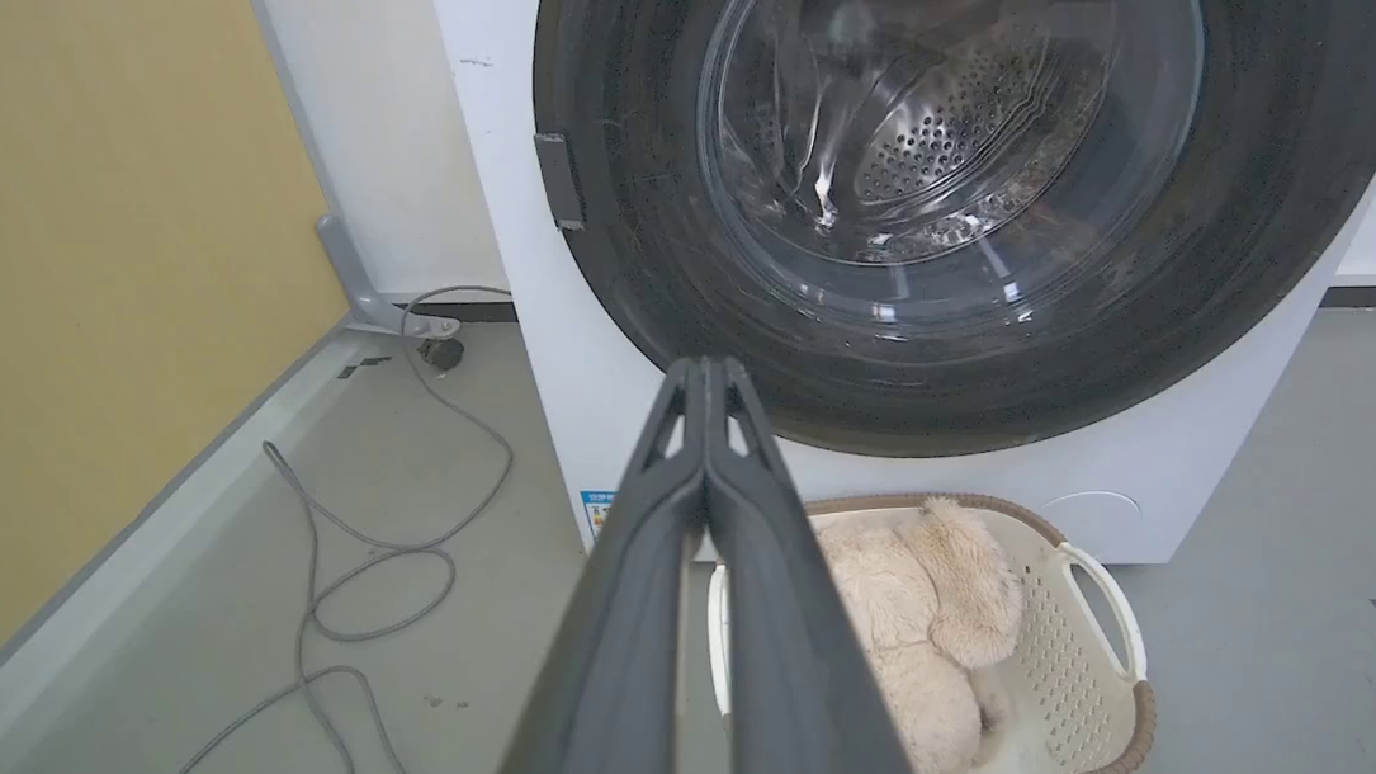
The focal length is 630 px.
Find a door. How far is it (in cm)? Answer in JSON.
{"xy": [1282, 230], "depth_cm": 36.6}
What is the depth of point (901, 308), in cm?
49.2
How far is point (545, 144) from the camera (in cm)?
37.4
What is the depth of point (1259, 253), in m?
0.377
